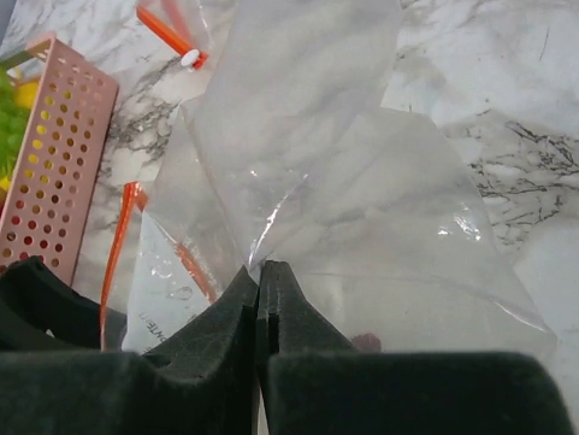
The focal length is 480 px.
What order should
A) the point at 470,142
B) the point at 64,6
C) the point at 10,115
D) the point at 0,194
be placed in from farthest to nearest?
1. the point at 64,6
2. the point at 10,115
3. the point at 0,194
4. the point at 470,142

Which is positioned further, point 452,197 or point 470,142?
point 470,142

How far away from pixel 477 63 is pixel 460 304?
0.149 m

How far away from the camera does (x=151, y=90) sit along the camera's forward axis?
480 mm

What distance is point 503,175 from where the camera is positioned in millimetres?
258

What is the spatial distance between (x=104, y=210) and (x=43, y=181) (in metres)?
0.061

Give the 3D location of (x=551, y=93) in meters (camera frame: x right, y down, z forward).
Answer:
(0.142, -0.067, 0.254)

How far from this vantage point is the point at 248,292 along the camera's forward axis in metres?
0.113

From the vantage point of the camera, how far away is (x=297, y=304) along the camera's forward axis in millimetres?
104

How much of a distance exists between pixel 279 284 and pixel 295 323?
0.086 feet

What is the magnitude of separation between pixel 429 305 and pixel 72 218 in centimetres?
37.2

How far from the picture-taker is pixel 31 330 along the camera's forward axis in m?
0.263

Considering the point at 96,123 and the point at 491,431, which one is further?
the point at 96,123

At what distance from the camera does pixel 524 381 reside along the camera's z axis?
1.33 inches

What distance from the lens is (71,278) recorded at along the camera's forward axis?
46.9cm

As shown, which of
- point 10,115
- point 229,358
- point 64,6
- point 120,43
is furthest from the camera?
point 64,6

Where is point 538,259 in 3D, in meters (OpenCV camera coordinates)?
(0.125, 0.021, 0.237)

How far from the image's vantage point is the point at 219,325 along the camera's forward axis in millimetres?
91

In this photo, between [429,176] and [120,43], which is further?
[120,43]

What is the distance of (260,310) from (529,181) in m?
0.203

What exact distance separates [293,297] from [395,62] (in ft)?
0.828

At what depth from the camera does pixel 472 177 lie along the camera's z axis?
10.50 inches

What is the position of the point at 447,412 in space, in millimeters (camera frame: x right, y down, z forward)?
(11, 13, 32)
